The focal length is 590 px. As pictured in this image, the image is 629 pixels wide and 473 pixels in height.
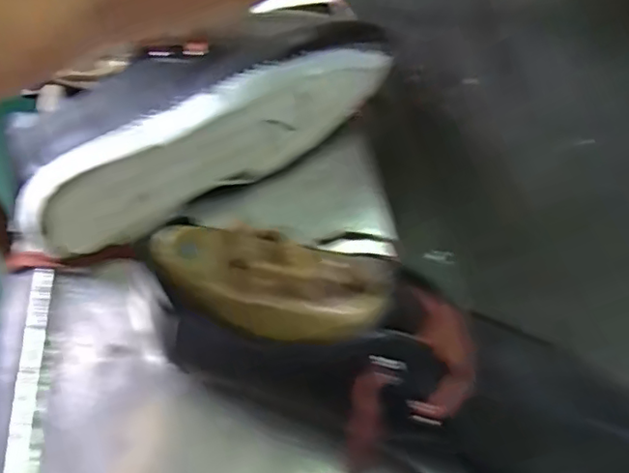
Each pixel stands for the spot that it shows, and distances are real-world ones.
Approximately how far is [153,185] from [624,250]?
340mm

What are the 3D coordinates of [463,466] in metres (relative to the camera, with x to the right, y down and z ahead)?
(0.064, 0.102, 0.297)

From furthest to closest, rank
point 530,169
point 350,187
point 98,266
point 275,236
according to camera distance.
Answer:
point 530,169, point 350,187, point 98,266, point 275,236

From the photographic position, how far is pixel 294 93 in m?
0.37

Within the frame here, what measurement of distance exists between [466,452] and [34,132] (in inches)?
11.61

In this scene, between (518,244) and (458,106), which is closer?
(518,244)

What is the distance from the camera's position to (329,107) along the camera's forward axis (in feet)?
1.32

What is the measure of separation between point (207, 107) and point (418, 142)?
0.26 metres

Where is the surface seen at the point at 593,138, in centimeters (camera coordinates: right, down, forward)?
(22.5, -8.4, 54.1)

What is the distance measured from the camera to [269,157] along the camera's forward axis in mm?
404

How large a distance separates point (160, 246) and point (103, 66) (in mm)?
192

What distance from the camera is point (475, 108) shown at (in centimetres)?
54.2

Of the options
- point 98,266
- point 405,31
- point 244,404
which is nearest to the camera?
point 244,404

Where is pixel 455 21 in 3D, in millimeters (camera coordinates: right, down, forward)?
(141, -224, 635)

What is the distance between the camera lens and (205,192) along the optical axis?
39.0 centimetres

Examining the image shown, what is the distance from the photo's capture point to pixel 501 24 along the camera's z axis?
64.2 cm

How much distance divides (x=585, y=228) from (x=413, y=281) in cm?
25.1

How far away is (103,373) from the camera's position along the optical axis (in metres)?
0.33

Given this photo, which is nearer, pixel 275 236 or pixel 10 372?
pixel 275 236

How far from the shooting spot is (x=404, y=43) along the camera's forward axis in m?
0.62

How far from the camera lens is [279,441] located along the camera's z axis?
321mm

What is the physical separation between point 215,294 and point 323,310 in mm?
50
